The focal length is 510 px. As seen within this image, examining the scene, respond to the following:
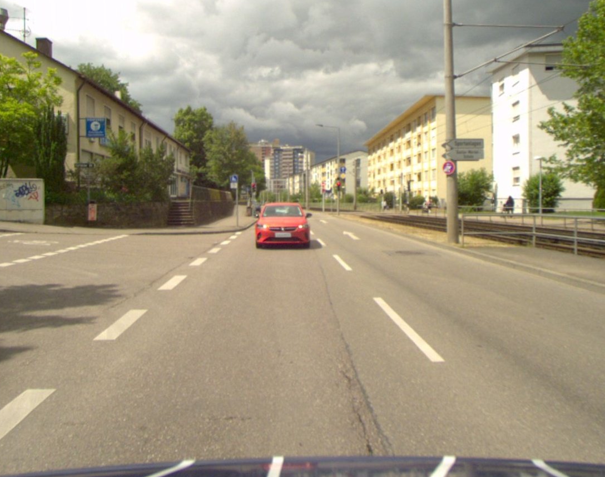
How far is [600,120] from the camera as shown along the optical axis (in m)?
23.0

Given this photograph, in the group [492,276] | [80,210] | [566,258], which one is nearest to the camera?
[492,276]

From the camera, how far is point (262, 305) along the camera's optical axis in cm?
792

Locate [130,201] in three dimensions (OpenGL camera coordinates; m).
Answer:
(-8.04, 1.74, -23.04)

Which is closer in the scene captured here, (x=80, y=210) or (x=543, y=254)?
(x=543, y=254)

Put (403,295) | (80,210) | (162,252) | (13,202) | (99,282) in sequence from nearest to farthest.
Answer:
(403,295) < (99,282) < (162,252) < (13,202) < (80,210)

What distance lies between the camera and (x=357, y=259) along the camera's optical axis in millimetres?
13964

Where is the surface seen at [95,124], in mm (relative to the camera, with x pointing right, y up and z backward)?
(-10504, 5748, -24679)

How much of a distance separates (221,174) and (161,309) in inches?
2243

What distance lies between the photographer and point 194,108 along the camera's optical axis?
69.9m

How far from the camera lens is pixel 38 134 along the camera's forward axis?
19887 mm

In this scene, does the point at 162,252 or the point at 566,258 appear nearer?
the point at 566,258

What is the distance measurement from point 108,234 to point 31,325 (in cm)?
1323

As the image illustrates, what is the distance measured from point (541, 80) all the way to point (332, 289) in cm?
3524

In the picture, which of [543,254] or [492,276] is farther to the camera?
[543,254]

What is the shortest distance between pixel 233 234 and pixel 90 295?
50.0 ft

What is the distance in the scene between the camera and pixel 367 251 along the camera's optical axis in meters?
16.0

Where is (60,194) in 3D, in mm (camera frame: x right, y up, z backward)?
(-10104, 1859, -20508)

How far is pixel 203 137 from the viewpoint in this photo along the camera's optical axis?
6984 centimetres

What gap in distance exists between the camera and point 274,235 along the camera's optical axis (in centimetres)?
1522

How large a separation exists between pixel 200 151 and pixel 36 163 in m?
50.9

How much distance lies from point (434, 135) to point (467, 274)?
192 feet

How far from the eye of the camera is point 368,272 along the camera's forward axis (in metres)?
11.4
